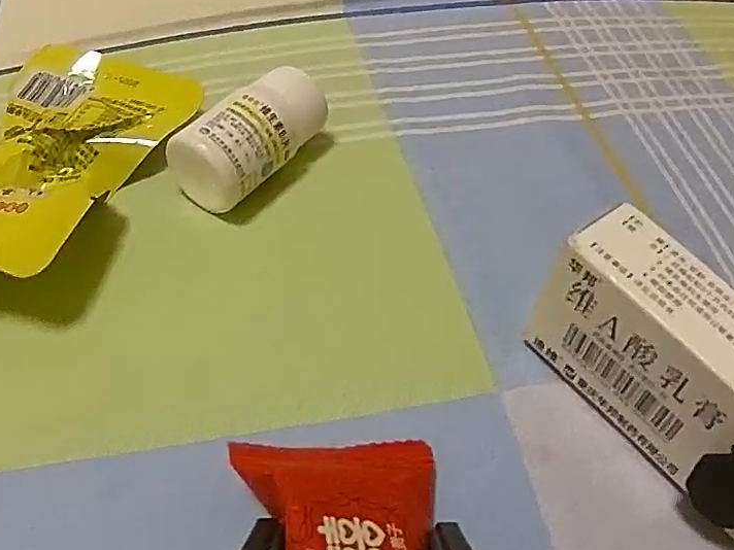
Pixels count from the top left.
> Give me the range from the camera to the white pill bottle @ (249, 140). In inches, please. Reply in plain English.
Somewhere near 8.2 inches.
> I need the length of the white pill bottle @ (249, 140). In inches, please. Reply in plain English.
Roughly 2.0 inches.
